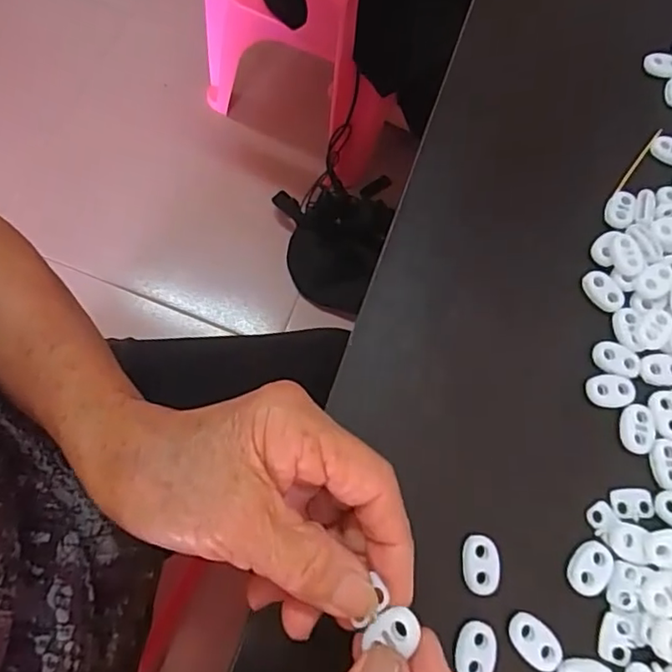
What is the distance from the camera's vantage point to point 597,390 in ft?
0.987

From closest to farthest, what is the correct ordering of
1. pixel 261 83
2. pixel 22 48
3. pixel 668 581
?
1. pixel 668 581
2. pixel 261 83
3. pixel 22 48

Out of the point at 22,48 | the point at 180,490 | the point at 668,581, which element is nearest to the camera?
the point at 180,490

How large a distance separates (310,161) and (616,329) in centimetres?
95.3

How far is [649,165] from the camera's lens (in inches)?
13.22

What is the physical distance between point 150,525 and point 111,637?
0.599ft

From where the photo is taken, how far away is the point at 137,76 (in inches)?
72.91

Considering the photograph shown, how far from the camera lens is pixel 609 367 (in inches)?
11.96

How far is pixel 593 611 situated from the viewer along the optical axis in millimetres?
281

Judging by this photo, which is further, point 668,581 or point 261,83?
point 261,83

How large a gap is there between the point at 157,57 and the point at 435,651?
201.5 centimetres

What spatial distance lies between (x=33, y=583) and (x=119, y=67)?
1.976 m

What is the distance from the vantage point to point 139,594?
0.387m

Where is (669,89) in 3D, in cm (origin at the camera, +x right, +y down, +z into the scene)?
(20.1, -15.3, 34.8)

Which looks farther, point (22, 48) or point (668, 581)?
point (22, 48)

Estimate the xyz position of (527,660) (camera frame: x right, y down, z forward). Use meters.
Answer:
(0.076, 0.129, 0.273)

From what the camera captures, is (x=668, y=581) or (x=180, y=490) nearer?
(x=180, y=490)

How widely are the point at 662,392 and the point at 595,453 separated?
0.151 feet

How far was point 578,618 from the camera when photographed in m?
0.280

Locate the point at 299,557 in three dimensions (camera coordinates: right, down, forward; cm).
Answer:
(-1.4, 7.2, 21.1)

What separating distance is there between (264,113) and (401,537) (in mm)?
1174

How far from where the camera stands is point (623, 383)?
0.302m

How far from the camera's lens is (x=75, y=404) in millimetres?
233
